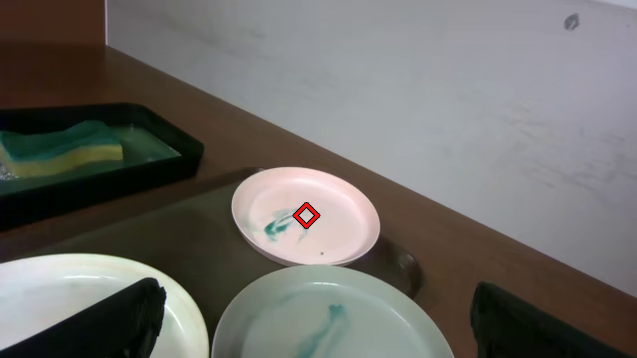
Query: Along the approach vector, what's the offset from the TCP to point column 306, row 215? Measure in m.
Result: 0.298 meters
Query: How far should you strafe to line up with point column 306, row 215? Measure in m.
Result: left: 0.015 meters
